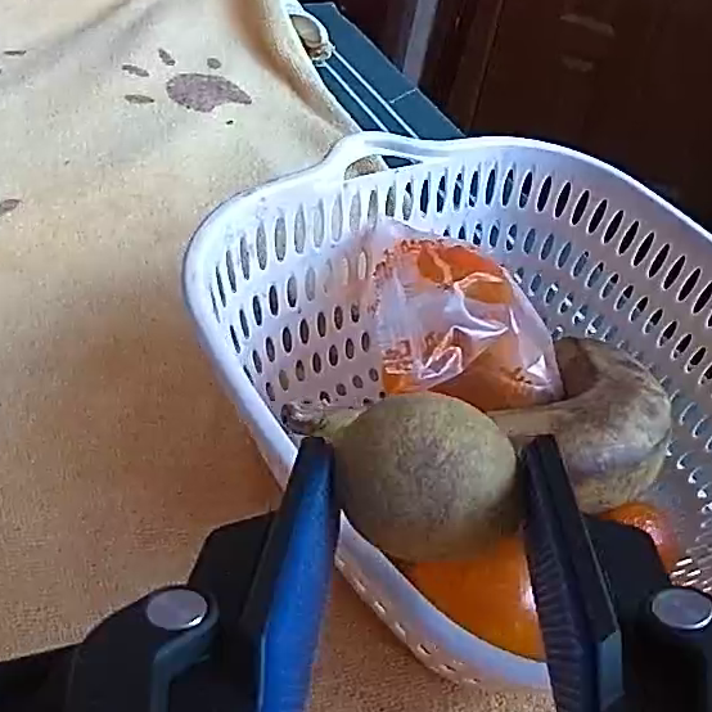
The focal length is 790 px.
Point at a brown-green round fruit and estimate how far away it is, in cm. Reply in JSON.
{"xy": [427, 476], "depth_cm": 10.8}
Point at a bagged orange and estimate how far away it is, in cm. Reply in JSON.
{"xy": [462, 329], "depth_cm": 20.2}
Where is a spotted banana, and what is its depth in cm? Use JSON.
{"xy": [611, 420], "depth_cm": 18.5}
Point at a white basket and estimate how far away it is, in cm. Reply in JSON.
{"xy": [255, 309], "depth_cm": 22.4}
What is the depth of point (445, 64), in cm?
121.9
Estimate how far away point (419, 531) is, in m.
0.108
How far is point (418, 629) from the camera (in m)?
0.128
